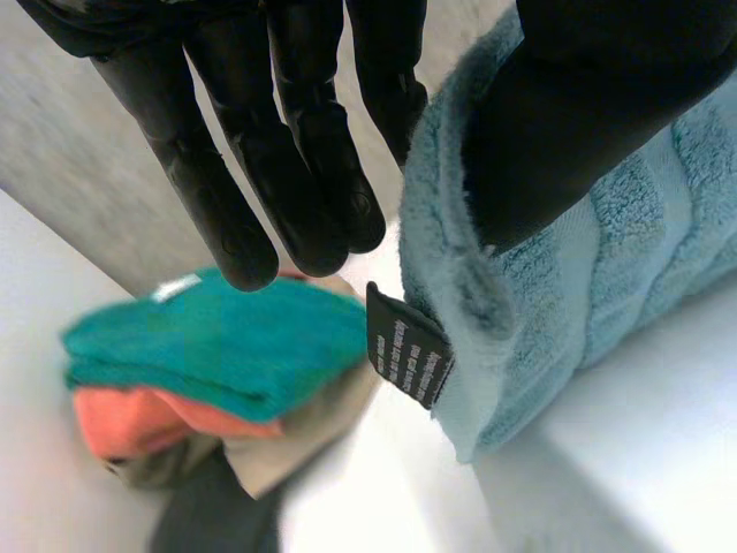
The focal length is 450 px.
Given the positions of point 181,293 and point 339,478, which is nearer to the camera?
point 339,478

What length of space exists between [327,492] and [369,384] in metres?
0.106

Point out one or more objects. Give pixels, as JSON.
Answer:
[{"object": "black label", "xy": [405, 347]}]

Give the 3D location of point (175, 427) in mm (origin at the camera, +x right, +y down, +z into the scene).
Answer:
(-161, 123, 373)

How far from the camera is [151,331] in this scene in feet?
1.375

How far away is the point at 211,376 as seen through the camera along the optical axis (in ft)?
1.109

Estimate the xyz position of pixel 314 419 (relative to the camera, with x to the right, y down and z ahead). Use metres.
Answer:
(-0.049, 0.125, 0.403)

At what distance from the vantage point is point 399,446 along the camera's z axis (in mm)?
375

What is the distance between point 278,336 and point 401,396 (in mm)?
128

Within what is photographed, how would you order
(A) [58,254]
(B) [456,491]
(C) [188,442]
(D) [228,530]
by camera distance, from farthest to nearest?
(A) [58,254] > (C) [188,442] > (D) [228,530] > (B) [456,491]

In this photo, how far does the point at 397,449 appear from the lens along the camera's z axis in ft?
1.228

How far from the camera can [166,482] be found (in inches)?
17.11

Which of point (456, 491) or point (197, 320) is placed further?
point (197, 320)

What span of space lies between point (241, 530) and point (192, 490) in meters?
0.056

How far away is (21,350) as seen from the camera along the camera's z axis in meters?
0.504

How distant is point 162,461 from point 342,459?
0.178 metres

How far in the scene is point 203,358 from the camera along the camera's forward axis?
0.347 meters

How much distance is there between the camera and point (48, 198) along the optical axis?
641 mm
